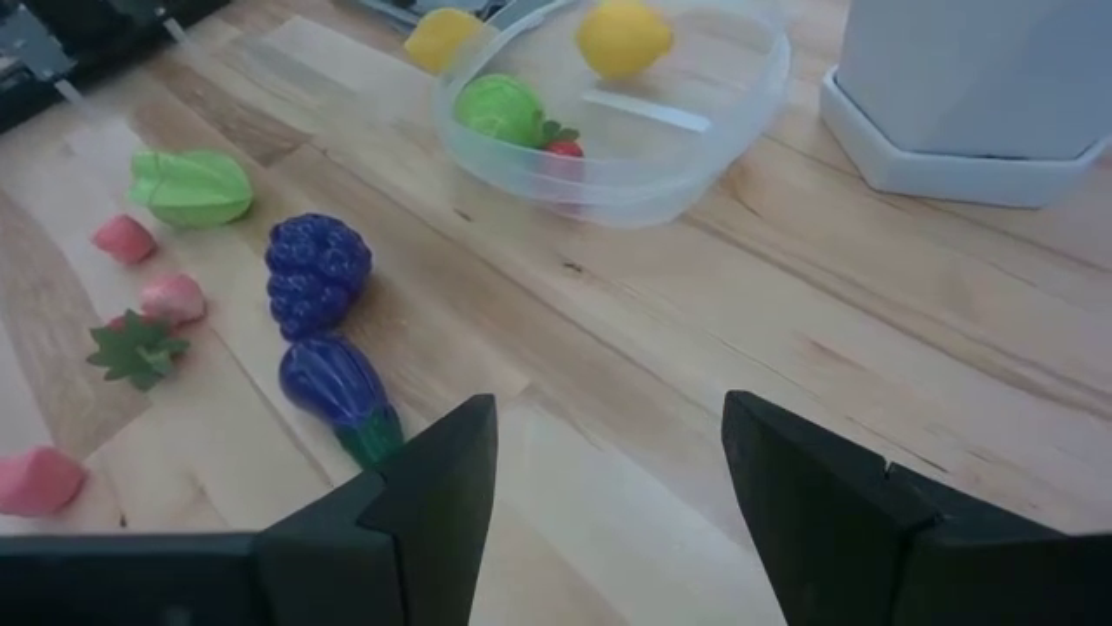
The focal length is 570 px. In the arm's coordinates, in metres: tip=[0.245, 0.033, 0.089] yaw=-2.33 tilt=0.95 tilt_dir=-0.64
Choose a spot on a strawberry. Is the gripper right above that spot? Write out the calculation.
Strawberry: at (122, 237)
Going straight down, the gripper lands at: (641, 540)
Gap right in the image: about -0.297 m
Gap up in the image: about 0.183 m
Image right, in the arm's axes = (cos(yaw), sin(yaw)) = (cos(-2.33), sin(-2.33)) = (-0.688, -0.725)
Image up, in the arm's axes = (-sin(yaw), cos(yaw)) = (0.725, -0.688)
Move = gap right * image right + gap up * image up = -0.297 * (-0.688, -0.725) + 0.183 * (0.725, -0.688) = (0.337, 0.089) m
Goal = tip + move = (0.245, 0.033) + (0.337, 0.089) = (0.582, 0.122) m
Distance to move = sqrt(0.337^2 + 0.089^2) = 0.349 m
Lined up (within 0.02 m)? 0.349 >= 0.02, so no
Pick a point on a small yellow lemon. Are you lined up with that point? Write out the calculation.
Small yellow lemon: at (622, 37)
Going straight down, the gripper lands at: (641, 540)
Gap right in the image: about 0.013 m (measured in the arm's xy plane; from this camera angle, the point appears left of the landing spot)
Gap up in the image: about 0.267 m
Image right, in the arm's axes = (cos(yaw), sin(yaw)) = (cos(-2.33), sin(-2.33)) = (-0.688, -0.725)
Image up, in the arm's axes = (-sin(yaw), cos(yaw)) = (0.725, -0.688)
Move = gap right * image right + gap up * image up = 0.013 * (-0.688, -0.725) + 0.267 * (0.725, -0.688) = (0.185, -0.193) m
Goal = tip + move = (0.245, 0.033) + (0.185, -0.193) = (0.430, -0.160) m
Distance to move = sqrt(0.185^2 + (-0.193)^2) = 0.267 m
Lined up (within 0.02 m)? 0.267 >= 0.02, so no
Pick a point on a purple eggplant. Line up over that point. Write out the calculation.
Purple eggplant: at (330, 379)
Going straight down, the gripper lands at: (641, 540)
Gap right in the image: about -0.122 m
Gap up in the image: about 0.063 m
Image right, in the arm's axes = (cos(yaw), sin(yaw)) = (cos(-2.33), sin(-2.33)) = (-0.688, -0.725)
Image up, in the arm's axes = (-sin(yaw), cos(yaw)) = (0.725, -0.688)
Move = gap right * image right + gap up * image up = -0.122 * (-0.688, -0.725) + 0.063 * (0.725, -0.688) = (0.130, 0.045) m
Goal = tip + move = (0.245, 0.033) + (0.130, 0.045) = (0.375, 0.078) m
Distance to move = sqrt(0.130^2 + 0.045^2) = 0.138 m
Lined up already (within 0.02 m)? 0.138 >= 0.02, so no
